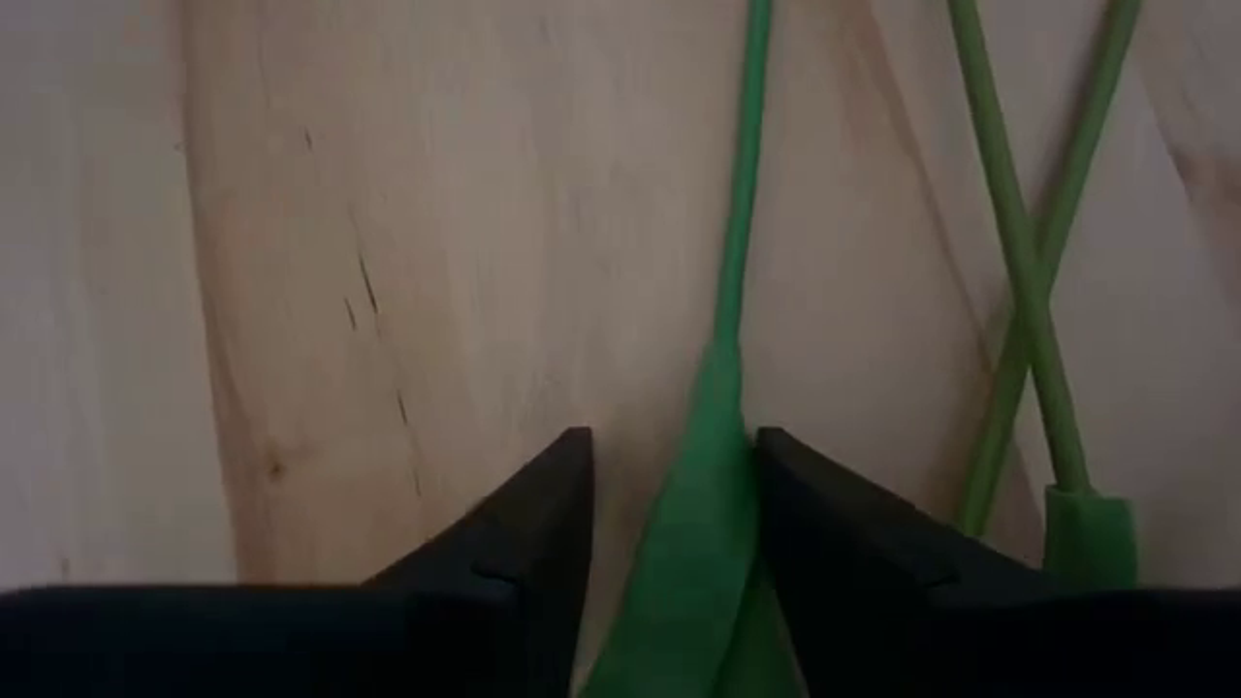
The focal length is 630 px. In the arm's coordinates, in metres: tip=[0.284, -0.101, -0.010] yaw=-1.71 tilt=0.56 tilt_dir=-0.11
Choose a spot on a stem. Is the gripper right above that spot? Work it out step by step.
Stem: pixel (741, 216)
Going straight down, the gripper lands at: (682, 463)
Offset right in the picture ≈ 0.010 m
Offset up in the picture ≈ 0.041 m
Picture right, in the arm's axes = (cos(yaw), sin(yaw)) = (cos(-1.71), sin(-1.71)) = (-0.139, -0.990)
Picture up, in the arm's axes = (-sin(yaw), cos(yaw)) = (0.990, -0.139)
Move = offset right × picture right + offset up × picture up = 0.010 × (-0.139, -0.990) + 0.041 × (0.990, -0.139) = (0.039, -0.016) m
New position = tip + move = (0.284, -0.101) + (0.039, -0.016) = (0.323, -0.117) m
Length of the move = √(0.039² + (-0.016)²) = 0.042 m
Lined up (within 0.02 m)? 0.042 ≥ 0.02, so no
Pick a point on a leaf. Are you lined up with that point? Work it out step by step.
Leaf: pixel (689, 524)
Going straight down, the gripper lands at: (682, 463)
Offset right in the picture ≈ 0.000 m
Offset up in the picture ≈ -0.010 m
Picture right, in the arm's axes = (cos(yaw), sin(yaw)) = (cos(-1.71), sin(-1.71)) = (-0.139, -0.990)
Picture up, in the arm's axes = (-sin(yaw), cos(yaw)) = (0.990, -0.139)
Move = offset right × picture right + offset up × picture up = 0.000 × (-0.139, -0.990) + (-0.010) × (0.990, -0.139) = (-0.010, 0.001) m
New position = tip + move = (0.284, -0.101) + (-0.010, 0.001) = (0.274, -0.100) m
Length of the move = √((-0.010)² + 0.001²) = 0.010 m
Lined up (within 0.02 m)? 0.010 < 0.02, so yes
